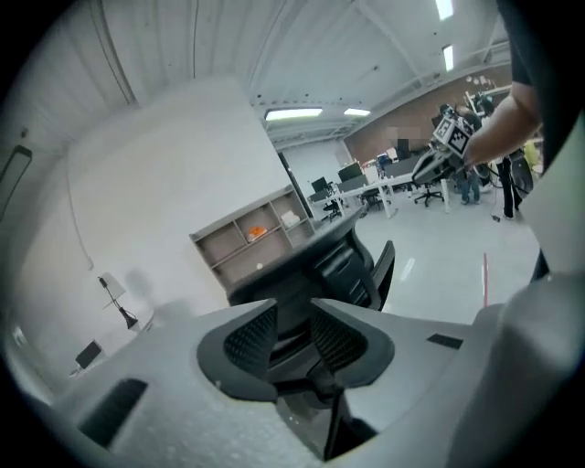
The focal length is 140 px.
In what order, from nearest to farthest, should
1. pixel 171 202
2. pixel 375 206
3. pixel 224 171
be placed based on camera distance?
pixel 171 202
pixel 224 171
pixel 375 206

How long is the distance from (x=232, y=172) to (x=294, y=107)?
1692 millimetres

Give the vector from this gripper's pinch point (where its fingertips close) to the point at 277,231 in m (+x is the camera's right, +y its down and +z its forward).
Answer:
(-0.141, -0.056, 1.108)

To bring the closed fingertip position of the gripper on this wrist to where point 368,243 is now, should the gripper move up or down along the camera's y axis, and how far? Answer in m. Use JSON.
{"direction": "down", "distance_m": 0.153}

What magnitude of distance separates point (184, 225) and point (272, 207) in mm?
698

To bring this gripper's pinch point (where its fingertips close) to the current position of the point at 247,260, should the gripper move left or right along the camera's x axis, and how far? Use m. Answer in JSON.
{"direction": "left", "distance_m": 0.381}

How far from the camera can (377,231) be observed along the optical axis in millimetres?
2433

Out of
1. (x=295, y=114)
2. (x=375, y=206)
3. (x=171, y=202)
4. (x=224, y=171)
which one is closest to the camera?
(x=171, y=202)

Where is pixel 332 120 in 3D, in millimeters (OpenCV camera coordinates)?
(1211, -3409, 3447)

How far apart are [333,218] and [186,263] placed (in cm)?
415.5

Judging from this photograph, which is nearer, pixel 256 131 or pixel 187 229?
pixel 187 229

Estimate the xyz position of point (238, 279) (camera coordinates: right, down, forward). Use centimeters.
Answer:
(-44.6, 38.9, 106.0)

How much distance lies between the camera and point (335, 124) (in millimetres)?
3575

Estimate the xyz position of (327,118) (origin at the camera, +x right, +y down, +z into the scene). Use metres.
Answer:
(1.017, -3.286, 3.266)

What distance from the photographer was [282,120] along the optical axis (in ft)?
8.556

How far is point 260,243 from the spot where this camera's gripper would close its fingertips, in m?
1.079

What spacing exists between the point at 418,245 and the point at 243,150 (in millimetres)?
2390

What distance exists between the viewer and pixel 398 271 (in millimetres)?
1391

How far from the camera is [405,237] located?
1.827 m

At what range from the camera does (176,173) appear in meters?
0.840

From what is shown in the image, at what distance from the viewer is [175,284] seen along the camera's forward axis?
838 mm

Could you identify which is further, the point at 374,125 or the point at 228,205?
the point at 374,125

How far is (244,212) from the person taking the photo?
1.020 meters

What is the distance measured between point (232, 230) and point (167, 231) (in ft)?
1.655

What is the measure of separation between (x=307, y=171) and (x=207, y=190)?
4.066m

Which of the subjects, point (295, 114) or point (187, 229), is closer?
point (187, 229)

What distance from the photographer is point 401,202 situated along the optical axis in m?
2.920
